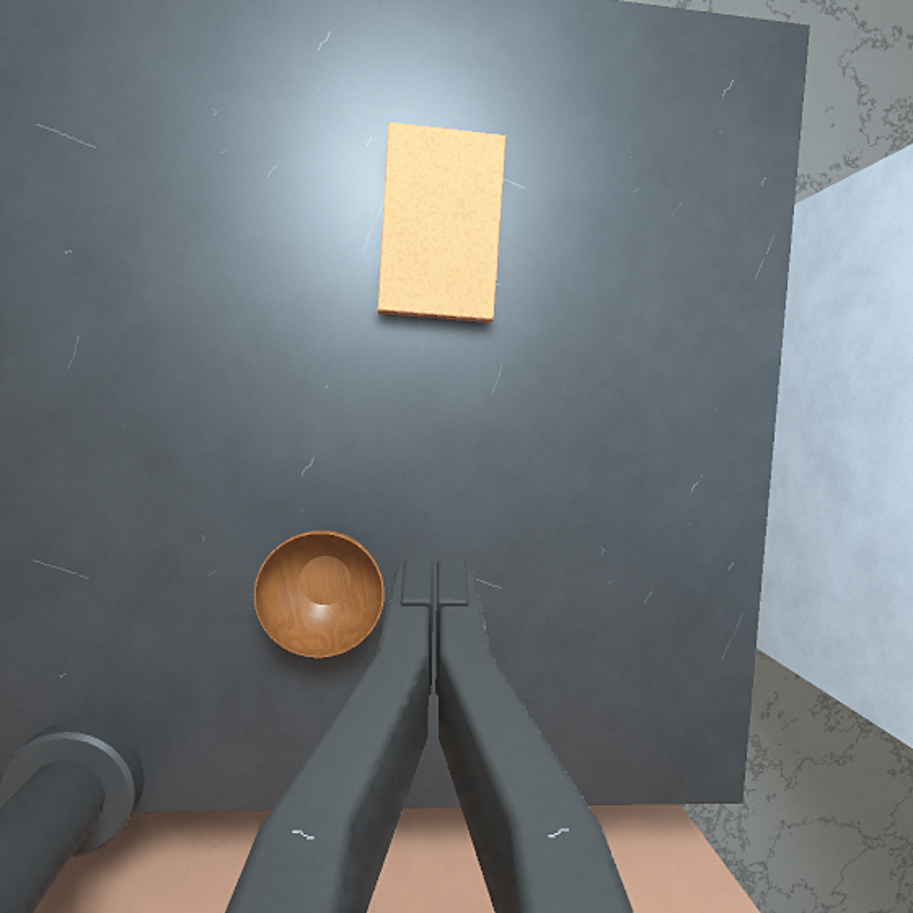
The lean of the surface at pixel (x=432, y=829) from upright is 0°.
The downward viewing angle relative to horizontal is 83°.
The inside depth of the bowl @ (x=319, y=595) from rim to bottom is 3.6 centimeters.
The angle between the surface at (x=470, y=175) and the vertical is 90°.
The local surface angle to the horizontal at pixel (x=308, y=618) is 40°.
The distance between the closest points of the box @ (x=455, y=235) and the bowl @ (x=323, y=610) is 15.5 centimeters.
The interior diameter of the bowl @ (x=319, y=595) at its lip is 8.3 centimeters.
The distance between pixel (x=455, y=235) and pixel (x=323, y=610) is 28.2 centimeters.
